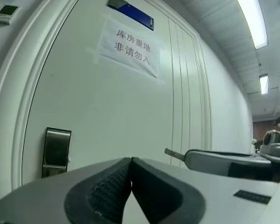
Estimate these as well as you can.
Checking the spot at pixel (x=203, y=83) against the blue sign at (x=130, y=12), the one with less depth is the blue sign at (x=130, y=12).
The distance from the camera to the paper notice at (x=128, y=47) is 45.4 centimeters.
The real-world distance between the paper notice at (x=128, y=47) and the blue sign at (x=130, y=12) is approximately 24.1 centimeters.
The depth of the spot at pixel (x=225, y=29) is 119.8 centimeters.
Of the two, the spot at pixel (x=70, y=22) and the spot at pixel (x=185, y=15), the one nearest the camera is the spot at pixel (x=70, y=22).
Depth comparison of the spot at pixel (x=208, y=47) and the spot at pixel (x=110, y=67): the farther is the spot at pixel (x=208, y=47).
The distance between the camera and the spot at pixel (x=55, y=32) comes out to 28.0 centimeters.
